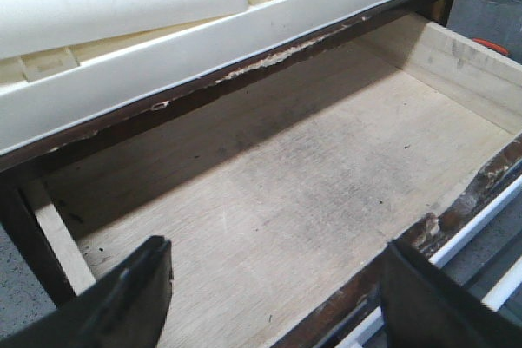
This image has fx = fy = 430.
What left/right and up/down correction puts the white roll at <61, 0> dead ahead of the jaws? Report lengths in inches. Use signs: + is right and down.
-3, -3
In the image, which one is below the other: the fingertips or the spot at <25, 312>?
The spot at <25, 312>
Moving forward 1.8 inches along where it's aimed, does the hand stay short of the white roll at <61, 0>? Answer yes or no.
Yes
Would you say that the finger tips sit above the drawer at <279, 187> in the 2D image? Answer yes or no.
No
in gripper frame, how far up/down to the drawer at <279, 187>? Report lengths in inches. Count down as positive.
2
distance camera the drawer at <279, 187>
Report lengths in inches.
11
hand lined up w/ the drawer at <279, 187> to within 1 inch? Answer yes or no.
No
